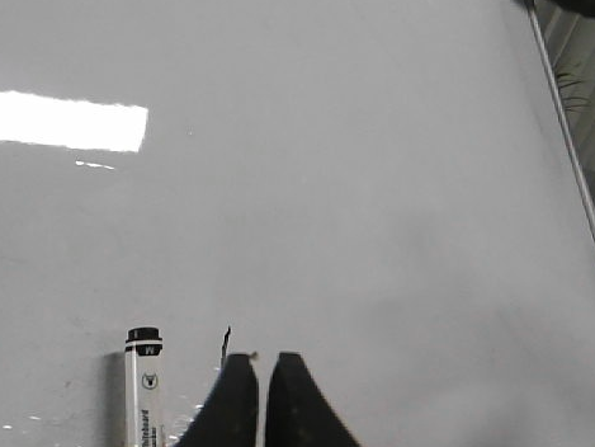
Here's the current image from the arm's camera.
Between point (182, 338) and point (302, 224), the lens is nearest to point (182, 338).
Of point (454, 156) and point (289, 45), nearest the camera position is point (289, 45).
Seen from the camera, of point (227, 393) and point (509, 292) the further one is point (509, 292).
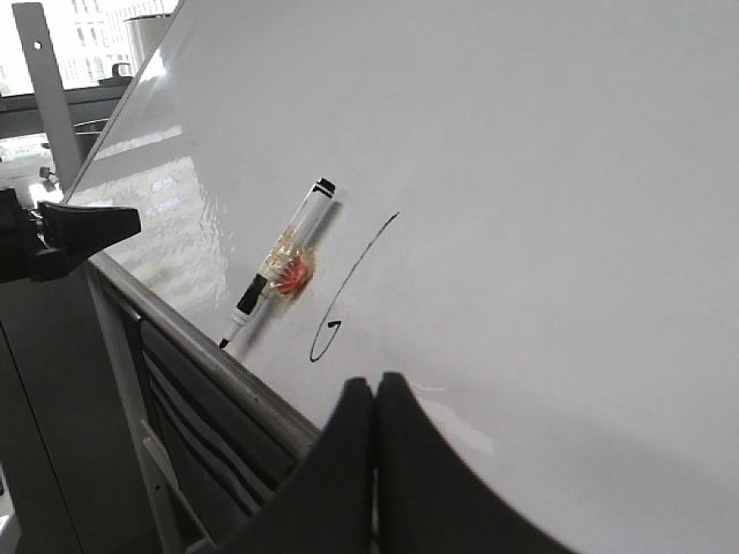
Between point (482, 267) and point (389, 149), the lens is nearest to point (482, 267).
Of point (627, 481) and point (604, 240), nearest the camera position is point (627, 481).
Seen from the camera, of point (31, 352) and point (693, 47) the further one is point (31, 352).
